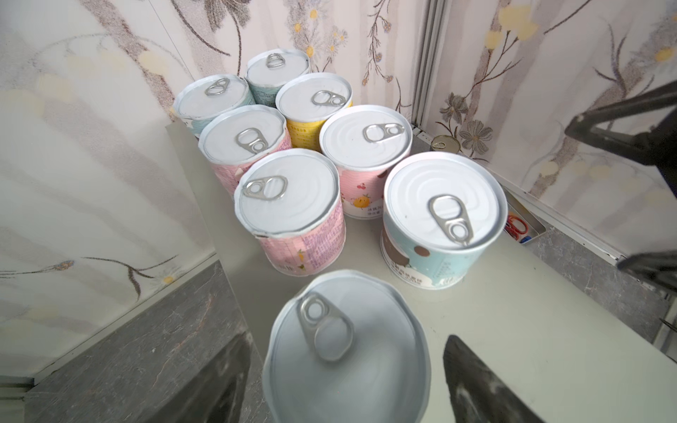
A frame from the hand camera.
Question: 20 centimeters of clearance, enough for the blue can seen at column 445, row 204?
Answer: Yes

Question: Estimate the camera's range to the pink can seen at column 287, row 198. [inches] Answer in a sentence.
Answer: The pink can seen at column 287, row 198 lies at roughly 6.4 inches from the camera.

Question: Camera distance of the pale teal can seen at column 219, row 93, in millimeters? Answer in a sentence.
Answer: The distance from the camera to the pale teal can seen at column 219, row 93 is 240 millimeters.

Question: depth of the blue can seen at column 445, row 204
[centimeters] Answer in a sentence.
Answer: The depth of the blue can seen at column 445, row 204 is 14.9 centimeters.

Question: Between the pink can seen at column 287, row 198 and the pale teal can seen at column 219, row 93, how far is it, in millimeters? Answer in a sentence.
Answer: The real-world distance between the pale teal can seen at column 219, row 93 and the pink can seen at column 287, row 198 is approximately 157 millimeters.

